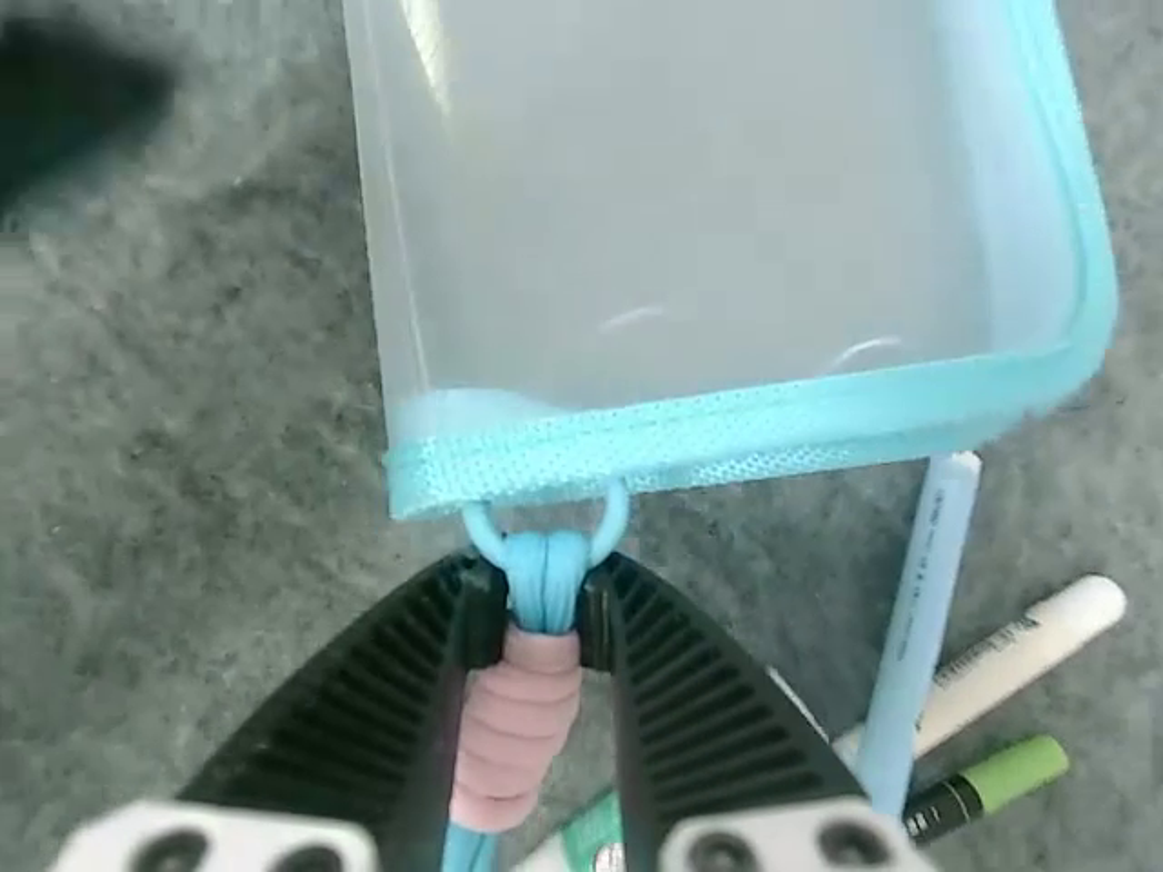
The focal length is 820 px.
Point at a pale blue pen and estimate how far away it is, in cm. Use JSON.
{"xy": [918, 618], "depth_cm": 17.9}
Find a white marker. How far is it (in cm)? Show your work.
Pixel: (1018, 656)
Edges: (920, 720), (1118, 585)
Apparent size = √((1118 - 920)² + (720 - 585)²) = 240 px
Physical size ≈ 5.6 cm
Depth = focal length · physical size / apparent size = 820 · 5.6 / 240 = 19.1 cm
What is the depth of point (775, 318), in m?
0.174
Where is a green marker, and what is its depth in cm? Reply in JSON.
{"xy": [991, 782], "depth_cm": 18.9}
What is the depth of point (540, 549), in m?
0.128
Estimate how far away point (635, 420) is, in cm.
12.5
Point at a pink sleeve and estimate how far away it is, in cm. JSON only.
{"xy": [515, 718], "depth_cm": 12.9}
